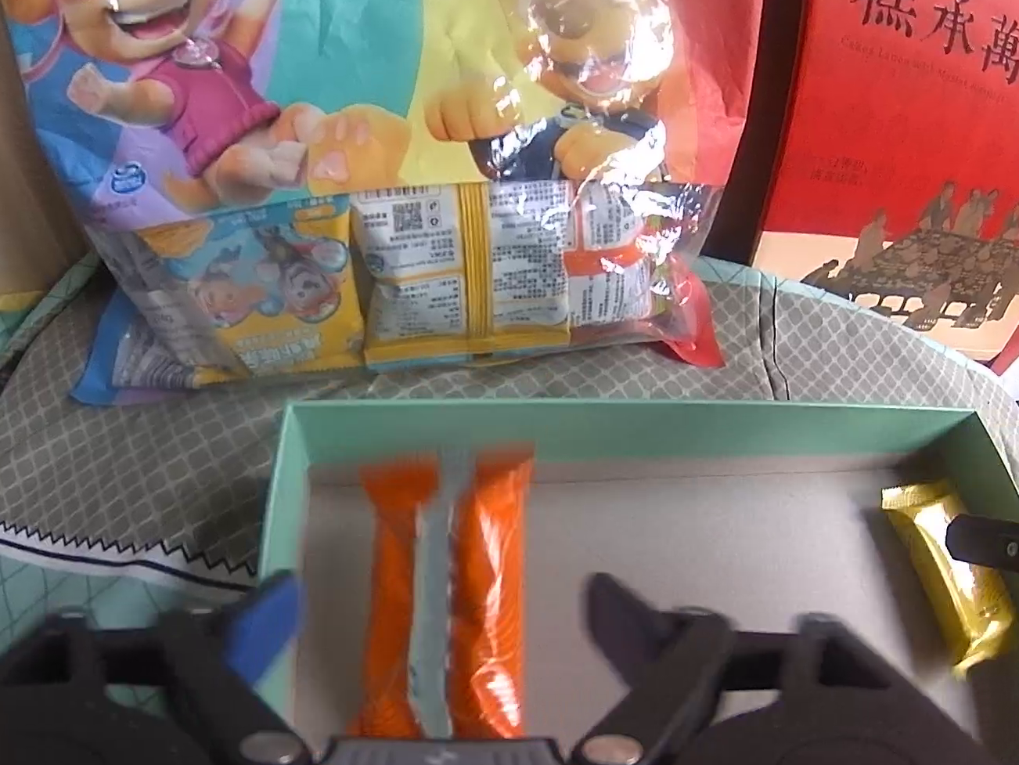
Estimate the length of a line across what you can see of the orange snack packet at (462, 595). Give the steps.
True span ~ 5.6 cm
Edge pixels: (371, 593), (522, 597)
Span in the image = sqrt((522 - 371)**2 + (597 - 593)**2) = 151 px
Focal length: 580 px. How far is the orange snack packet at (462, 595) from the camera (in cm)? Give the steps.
Depth = focal length * true span / span in the image = 580 * 5.6 / 151 = 21.5 cm
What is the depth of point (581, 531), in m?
0.246
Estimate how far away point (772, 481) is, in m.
0.261
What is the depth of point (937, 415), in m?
0.233
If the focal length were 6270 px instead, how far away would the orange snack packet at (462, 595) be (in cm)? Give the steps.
Depth = focal length * true span / span in the image = 6270 * 5.6 / 151 = 232.5 cm
